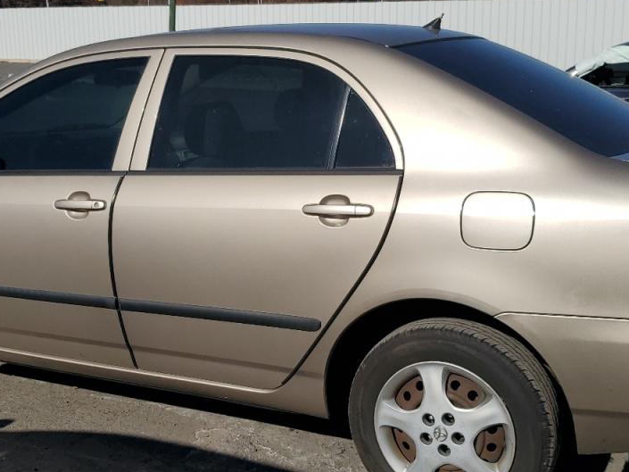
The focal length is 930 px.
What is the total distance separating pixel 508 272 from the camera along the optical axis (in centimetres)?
290

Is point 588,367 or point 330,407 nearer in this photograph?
point 588,367

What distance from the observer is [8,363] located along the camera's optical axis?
15.7 ft

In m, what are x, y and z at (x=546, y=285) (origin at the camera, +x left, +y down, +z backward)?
(-0.72, 0.15, -2.86)

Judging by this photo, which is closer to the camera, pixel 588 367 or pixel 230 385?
pixel 588 367

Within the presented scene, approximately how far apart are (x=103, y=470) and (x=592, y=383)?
189 cm

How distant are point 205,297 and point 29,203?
36.4 inches

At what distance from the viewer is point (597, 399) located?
290 cm

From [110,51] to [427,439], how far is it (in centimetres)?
208

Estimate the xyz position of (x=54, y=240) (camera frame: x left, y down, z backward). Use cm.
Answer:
(105, 2, -373)

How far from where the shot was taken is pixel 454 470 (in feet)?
10.4

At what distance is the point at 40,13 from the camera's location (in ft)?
142

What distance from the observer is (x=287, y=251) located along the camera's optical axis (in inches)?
127

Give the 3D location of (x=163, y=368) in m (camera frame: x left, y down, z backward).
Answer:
(0.60, 0.53, -3.67)

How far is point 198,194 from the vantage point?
3.45m

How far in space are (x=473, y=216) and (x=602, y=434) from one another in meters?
0.81

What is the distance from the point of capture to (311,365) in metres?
3.32

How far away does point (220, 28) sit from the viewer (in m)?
3.94

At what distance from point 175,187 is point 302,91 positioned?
23.9 inches

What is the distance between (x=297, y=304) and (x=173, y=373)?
710 millimetres

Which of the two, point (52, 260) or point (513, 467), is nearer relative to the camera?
point (513, 467)
